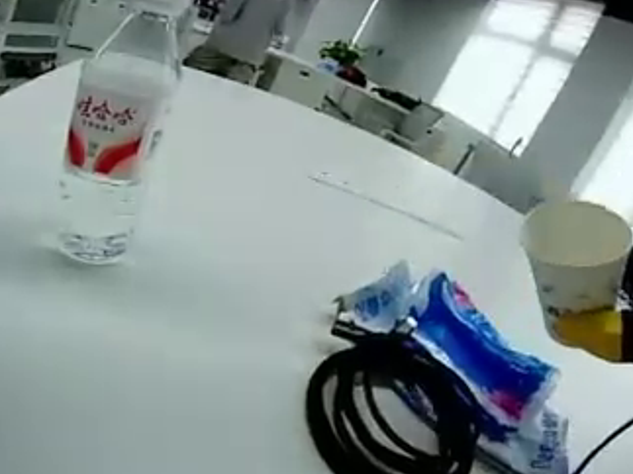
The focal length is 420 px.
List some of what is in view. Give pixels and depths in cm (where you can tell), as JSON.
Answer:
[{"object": "coiled black cable", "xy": [390, 420]}, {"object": "blue wrapper", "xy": [479, 351], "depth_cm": 30.1}, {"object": "paper cup", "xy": [579, 263]}]

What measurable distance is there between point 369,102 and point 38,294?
12.311ft

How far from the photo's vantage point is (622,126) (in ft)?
7.924

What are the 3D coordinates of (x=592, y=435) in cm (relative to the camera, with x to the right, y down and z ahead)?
(30.1, 19.4, 33.0)

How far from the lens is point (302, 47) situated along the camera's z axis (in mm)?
5641

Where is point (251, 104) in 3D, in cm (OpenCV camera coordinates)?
(-13.5, -28.9, 85.4)

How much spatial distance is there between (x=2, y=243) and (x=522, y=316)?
571 millimetres

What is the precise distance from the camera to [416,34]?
17.830 feet

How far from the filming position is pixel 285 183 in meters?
0.506

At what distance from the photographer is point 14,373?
15.0cm

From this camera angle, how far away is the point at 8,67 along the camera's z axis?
2222 millimetres

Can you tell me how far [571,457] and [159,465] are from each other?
343 mm

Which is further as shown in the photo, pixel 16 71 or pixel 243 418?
pixel 16 71

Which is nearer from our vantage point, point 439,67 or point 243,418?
point 243,418

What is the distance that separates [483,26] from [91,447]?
210.17 inches

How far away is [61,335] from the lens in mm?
182

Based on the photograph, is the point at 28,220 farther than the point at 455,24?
No

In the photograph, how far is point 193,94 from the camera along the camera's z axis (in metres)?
0.738
